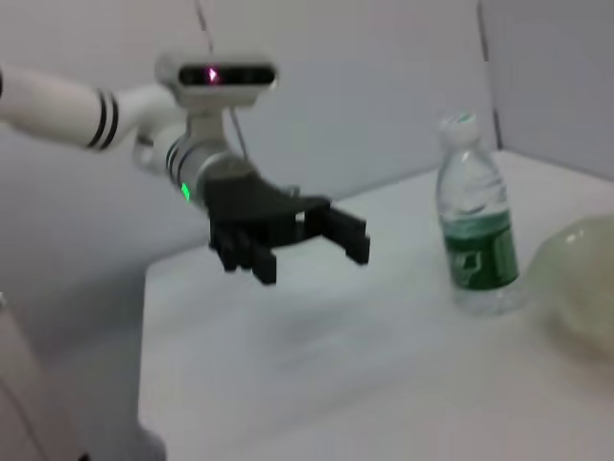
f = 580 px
Taking the point at column 449, row 181 as the reference, the point at column 306, row 332 is farther away by 8.1 centimeters.
In this image, the point at column 129, row 360 is behind the bottle at column 475, row 231 by roughly 43.5 centimeters.
The point at column 36, row 394 appears at a camera distance of 128.6 centimeters.
From the viewpoint of this photo, the point at column 425, row 445 is 39.8 centimeters away.
In this photo, of the point at column 81, row 220 and the point at column 253, row 392, the more distant one is the point at column 81, row 220.
Taking depth into account, the point at column 425, row 445 and the bottle at column 475, row 231 are 18.2 centimeters apart.
Between the point at column 306, row 332 and the point at column 129, row 360, the distance is 46.4 centimeters.
